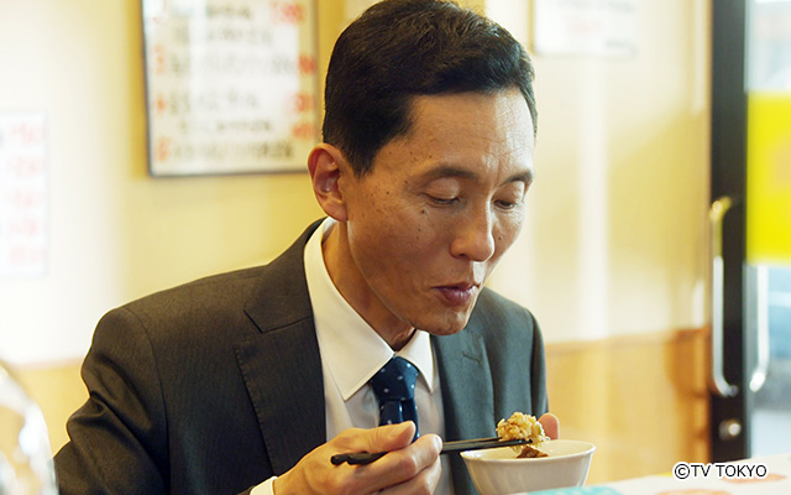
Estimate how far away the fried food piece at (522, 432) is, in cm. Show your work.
Edges: (497, 436), (549, 437)
Physical span ≈ 7.0 cm
Span in pixels = √((549 − 497)² + (437 − 436)²) = 52 px
Focal length ≈ 890 px
Distance from the camera = focal length × physical span ÷ span in pixels = 890 × 7.0 ÷ 52 = 119.8 cm
